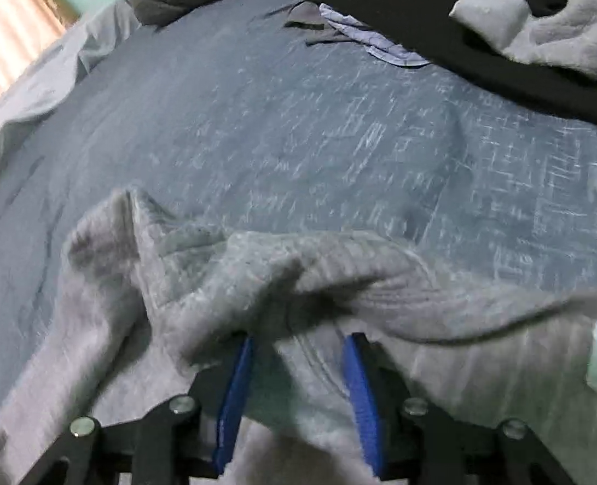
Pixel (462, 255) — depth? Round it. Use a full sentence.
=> Pixel (462, 255) appears at a camera distance of 13cm.
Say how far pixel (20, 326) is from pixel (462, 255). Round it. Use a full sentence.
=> The estimated distance from pixel (462, 255) to pixel (20, 326) is 36cm.
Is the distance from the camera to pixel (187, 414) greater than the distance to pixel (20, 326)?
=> No
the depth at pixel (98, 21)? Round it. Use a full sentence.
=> The depth of pixel (98, 21) is 77cm.
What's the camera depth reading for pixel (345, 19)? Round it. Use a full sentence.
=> Looking through the camera, pixel (345, 19) is about 26cm away.
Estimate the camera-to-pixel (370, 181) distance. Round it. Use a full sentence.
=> The z-distance from the camera to pixel (370, 181) is 17cm.
